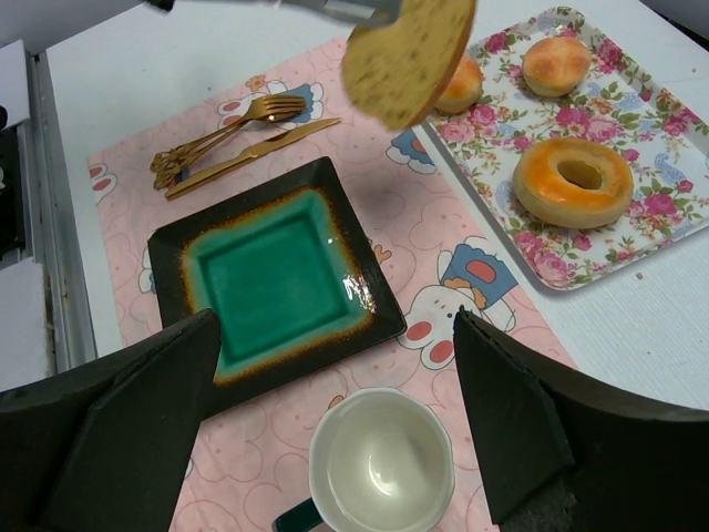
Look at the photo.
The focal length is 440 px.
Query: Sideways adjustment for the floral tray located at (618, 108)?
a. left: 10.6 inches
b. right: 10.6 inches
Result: b
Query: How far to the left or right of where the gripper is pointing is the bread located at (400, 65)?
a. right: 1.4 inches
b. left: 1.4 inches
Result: a
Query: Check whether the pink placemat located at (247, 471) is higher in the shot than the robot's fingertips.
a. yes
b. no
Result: b
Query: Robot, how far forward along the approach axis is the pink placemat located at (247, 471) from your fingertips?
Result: 0.6 inches
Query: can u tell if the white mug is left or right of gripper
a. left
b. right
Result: b
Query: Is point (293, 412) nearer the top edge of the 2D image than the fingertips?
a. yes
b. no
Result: b
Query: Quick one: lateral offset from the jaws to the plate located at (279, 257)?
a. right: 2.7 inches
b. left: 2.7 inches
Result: b
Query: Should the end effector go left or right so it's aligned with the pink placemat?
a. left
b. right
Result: a
